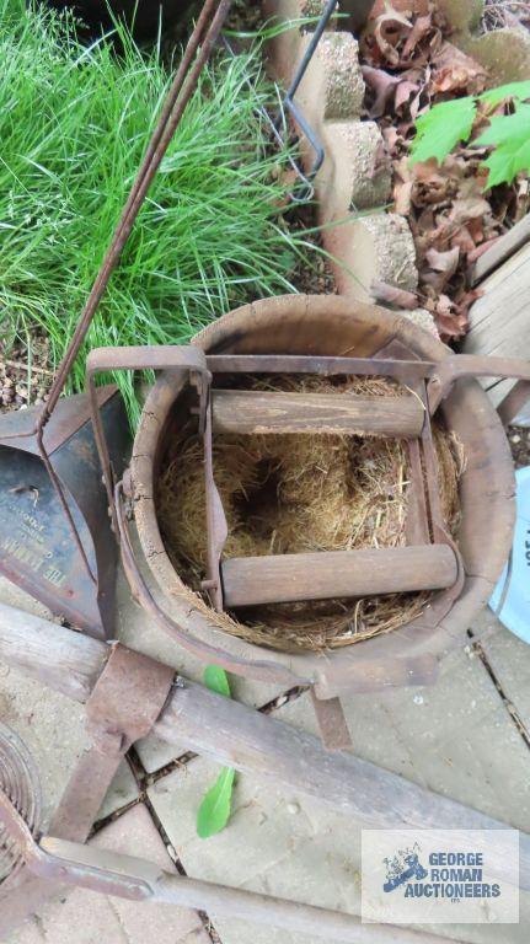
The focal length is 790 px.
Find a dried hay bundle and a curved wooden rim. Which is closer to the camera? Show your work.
Dried hay bundle: pixel (300, 514), depth ≈ 65.2 cm
Curved wooden rim: pixel (477, 498), depth ≈ 52.7 cm
Comparison: 52.7 < 65.2
Answer: curved wooden rim
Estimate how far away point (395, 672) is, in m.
0.460
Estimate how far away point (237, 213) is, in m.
0.695
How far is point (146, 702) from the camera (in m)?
0.580
